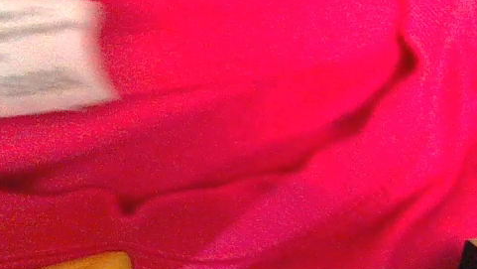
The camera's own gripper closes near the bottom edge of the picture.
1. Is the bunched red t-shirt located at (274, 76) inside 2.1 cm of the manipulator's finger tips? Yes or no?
no
